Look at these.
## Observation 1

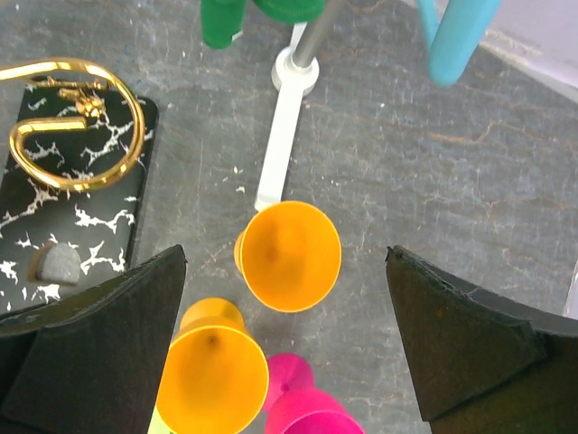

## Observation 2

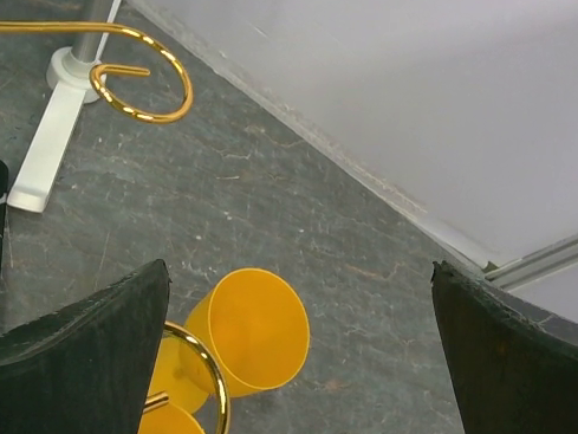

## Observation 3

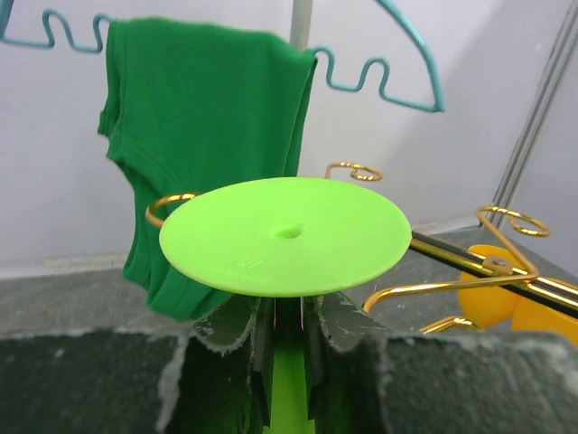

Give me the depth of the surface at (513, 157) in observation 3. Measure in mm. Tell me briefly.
906 mm from the camera.
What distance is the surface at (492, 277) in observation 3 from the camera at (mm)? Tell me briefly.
Approximately 201 mm.
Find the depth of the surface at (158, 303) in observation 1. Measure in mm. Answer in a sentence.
I'd estimate 119 mm.
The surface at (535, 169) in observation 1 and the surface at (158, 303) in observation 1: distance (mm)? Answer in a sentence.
The distance is about 590 mm.
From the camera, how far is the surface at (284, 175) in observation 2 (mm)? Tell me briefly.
Looks like 652 mm.
